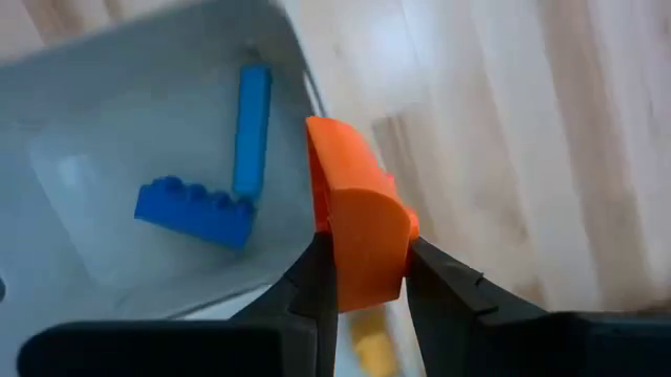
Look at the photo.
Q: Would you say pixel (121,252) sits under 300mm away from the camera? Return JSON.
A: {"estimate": true}
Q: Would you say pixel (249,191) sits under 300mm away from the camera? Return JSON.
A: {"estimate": true}
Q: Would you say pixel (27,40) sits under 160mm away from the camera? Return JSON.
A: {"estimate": false}
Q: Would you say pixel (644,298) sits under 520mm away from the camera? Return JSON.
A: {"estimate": true}
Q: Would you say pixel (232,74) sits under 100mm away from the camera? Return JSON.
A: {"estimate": false}
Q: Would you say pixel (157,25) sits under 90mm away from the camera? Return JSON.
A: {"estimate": false}
